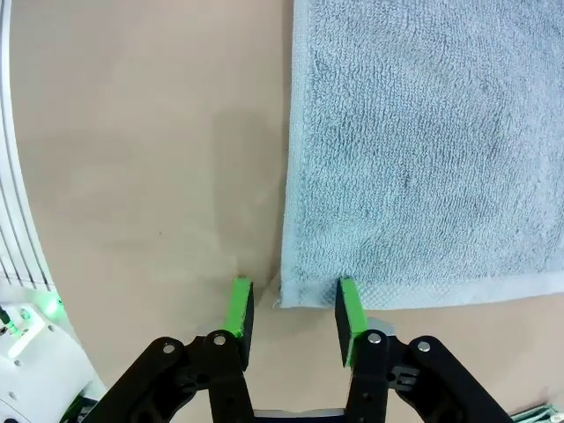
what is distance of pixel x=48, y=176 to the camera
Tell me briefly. The distance from the camera to pixel x=48, y=176 is 5.2 in.
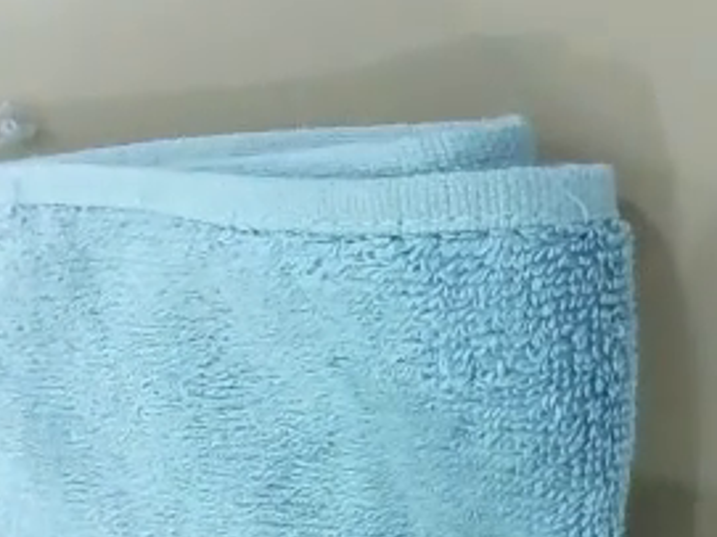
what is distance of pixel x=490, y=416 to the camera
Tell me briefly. The distance from the camera to pixel x=490, y=416 is 4.9 in.
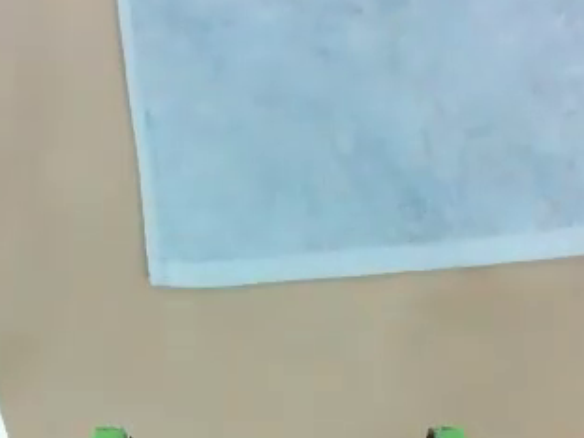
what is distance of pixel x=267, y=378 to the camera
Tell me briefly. The distance from the camera to pixel x=267, y=378 is 18.0 in.
